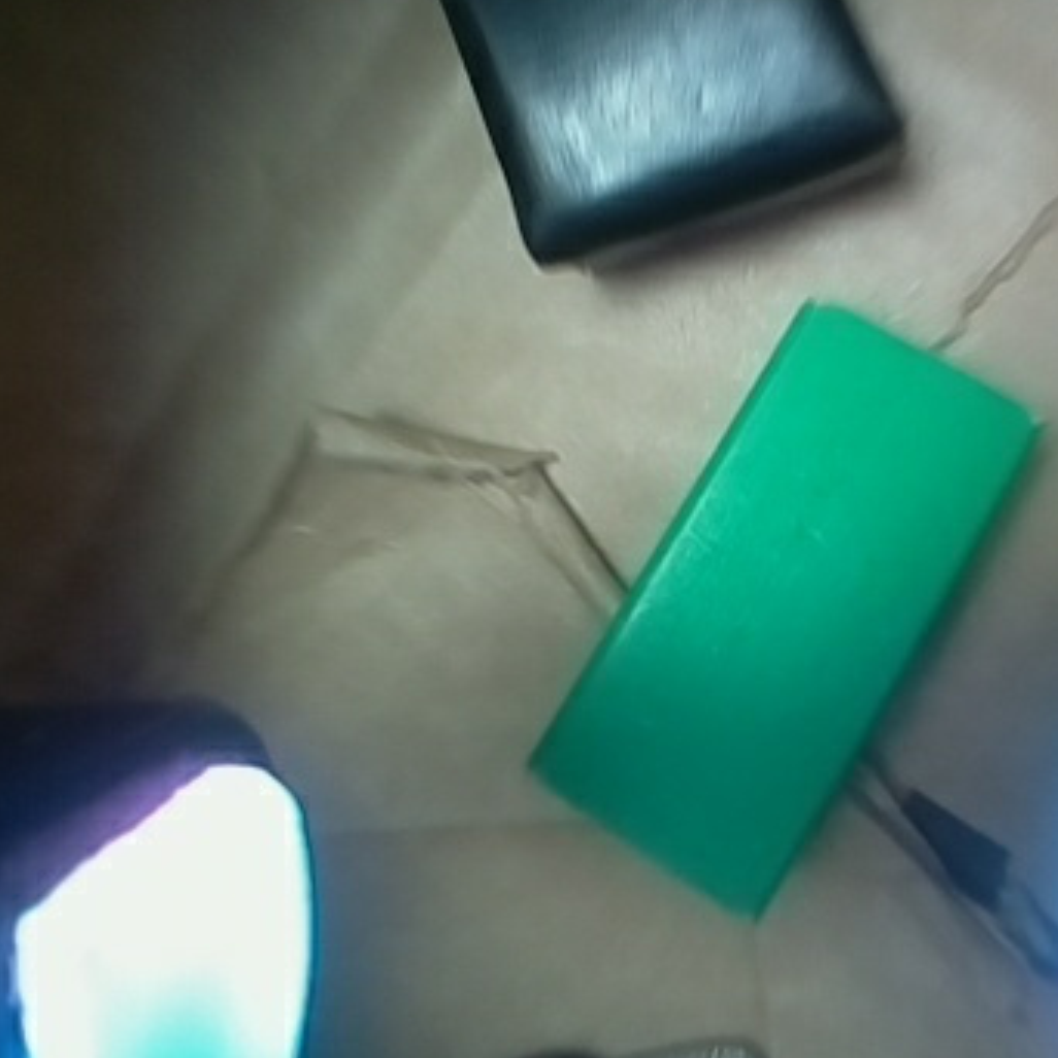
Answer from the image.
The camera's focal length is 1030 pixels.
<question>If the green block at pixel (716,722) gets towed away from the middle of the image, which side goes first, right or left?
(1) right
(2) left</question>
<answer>(1)</answer>
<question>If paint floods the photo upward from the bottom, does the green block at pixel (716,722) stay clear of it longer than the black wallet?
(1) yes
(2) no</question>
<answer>(2)</answer>
